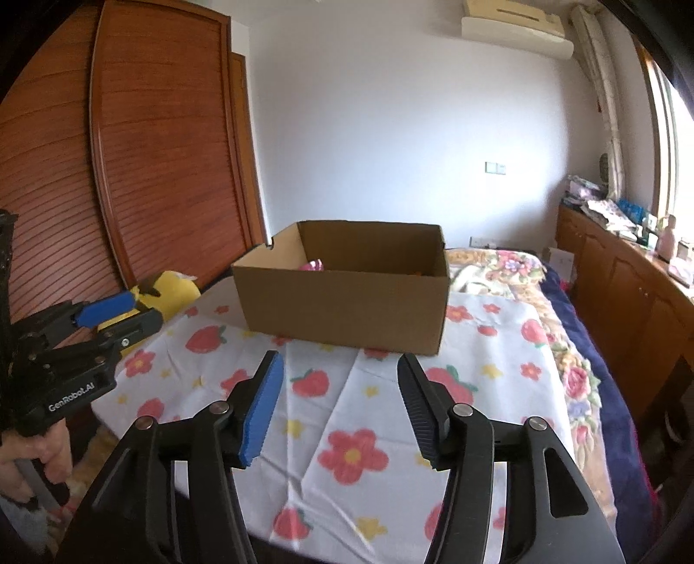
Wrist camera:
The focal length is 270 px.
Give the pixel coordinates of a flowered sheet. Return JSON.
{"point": [347, 434]}
